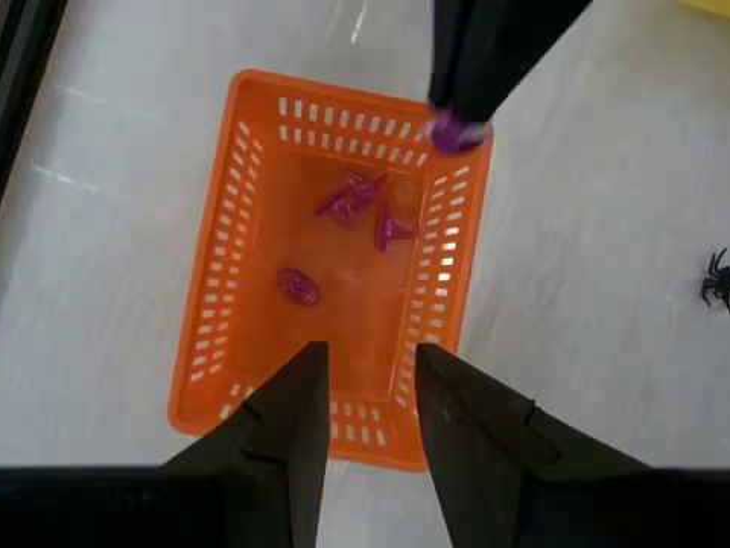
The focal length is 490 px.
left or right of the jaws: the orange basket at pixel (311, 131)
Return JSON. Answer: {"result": "left"}
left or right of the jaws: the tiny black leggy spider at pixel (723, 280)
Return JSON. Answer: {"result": "right"}
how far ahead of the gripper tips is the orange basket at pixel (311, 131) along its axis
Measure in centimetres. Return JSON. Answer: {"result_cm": 15.2}
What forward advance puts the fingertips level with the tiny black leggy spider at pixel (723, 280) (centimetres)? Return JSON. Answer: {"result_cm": 15.5}
